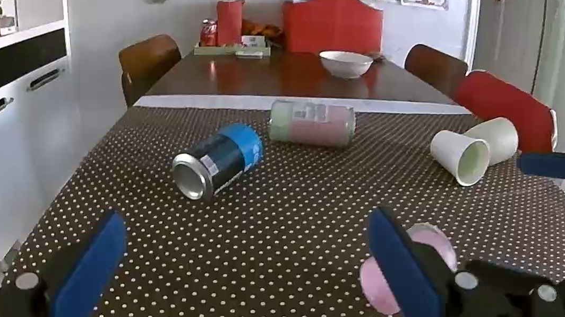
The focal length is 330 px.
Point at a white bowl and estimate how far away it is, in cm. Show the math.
Position in the image: (343, 64)
Edges: (321, 61), (368, 69)
Size in the image = √((368 - 321)² + (69 - 61)²) = 48 px
Actual size ≈ 14.8 cm
Depth = focal length · actual size / size in the image = 330 · 14.8 / 48 = 101.8 cm
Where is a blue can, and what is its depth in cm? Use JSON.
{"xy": [204, 169], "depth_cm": 37.0}
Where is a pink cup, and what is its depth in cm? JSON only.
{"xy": [373, 282], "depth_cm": 23.9}
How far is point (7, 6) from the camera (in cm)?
134.8
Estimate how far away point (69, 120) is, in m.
1.583
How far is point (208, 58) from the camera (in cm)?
119.8
